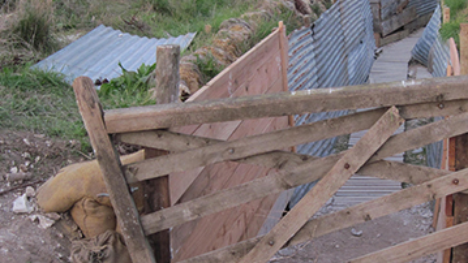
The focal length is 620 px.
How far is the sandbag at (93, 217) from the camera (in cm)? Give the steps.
Endpoints: (74, 221), (112, 208)
Actual span ≈ 23.7 cm
Span in pixels = √((112 − 74)² + (221 − 208)²) = 40 px
Depth = focal length × actual span / span in pixels = 620 × 23.7 / 40 = 367.4 cm
